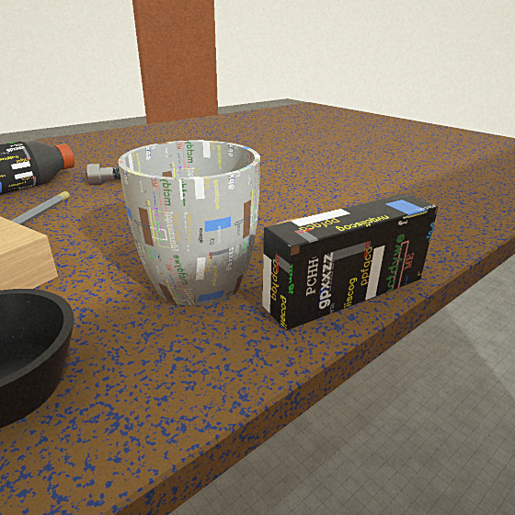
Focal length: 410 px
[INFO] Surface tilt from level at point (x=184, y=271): 81 deg
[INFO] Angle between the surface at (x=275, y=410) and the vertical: 0 deg
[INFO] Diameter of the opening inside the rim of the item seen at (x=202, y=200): 84 millimeters
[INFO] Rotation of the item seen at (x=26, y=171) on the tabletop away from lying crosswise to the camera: 47 deg
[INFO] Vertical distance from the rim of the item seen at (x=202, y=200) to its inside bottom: 88 millimeters
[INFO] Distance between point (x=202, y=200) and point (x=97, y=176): 306 millimeters
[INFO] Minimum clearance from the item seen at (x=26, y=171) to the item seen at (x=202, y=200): 243 millimeters
